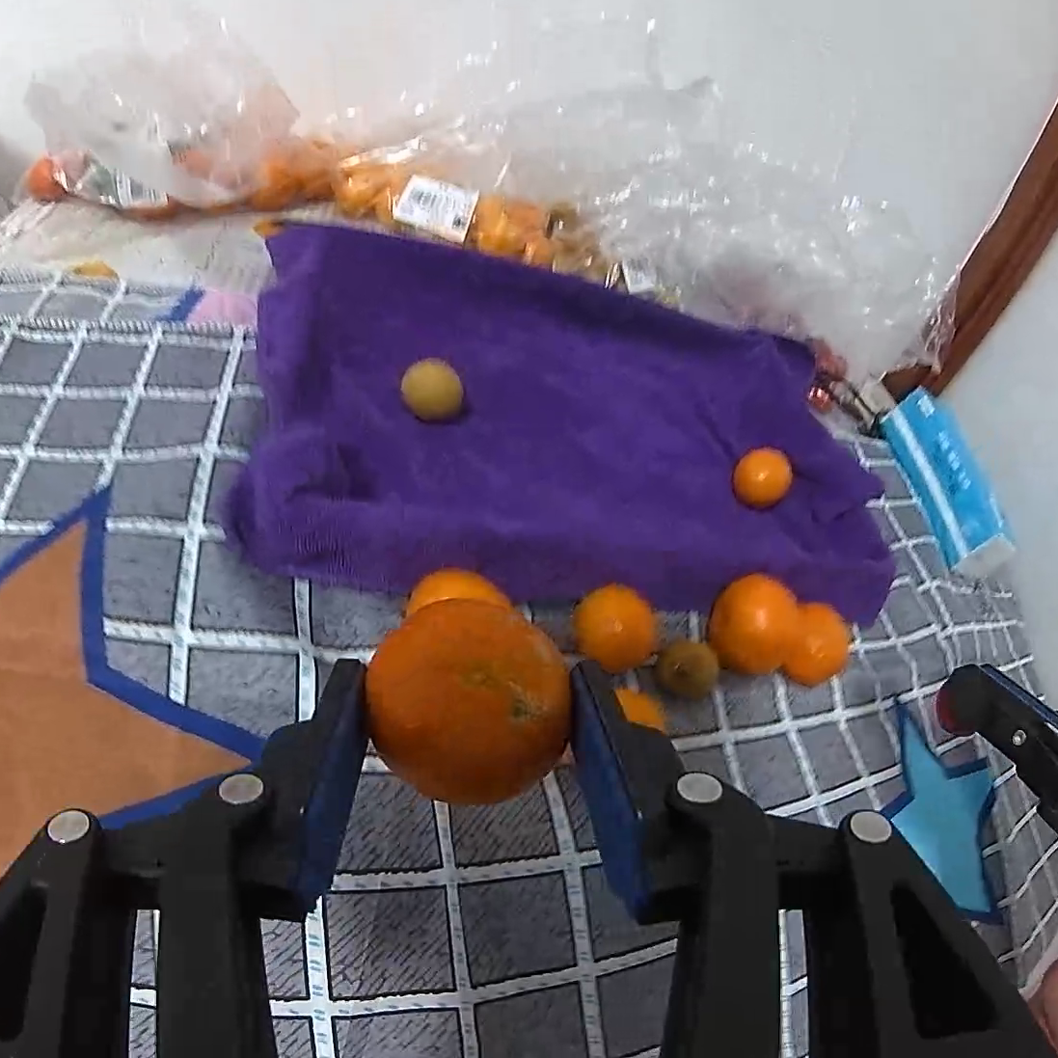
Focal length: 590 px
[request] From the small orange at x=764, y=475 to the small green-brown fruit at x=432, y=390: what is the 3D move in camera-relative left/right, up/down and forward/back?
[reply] 0.178 metres left, 0.032 metres up, 0.042 metres back
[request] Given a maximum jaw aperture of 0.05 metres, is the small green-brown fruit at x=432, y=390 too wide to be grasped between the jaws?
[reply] no
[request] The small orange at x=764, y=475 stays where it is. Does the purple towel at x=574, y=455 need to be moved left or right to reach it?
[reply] right
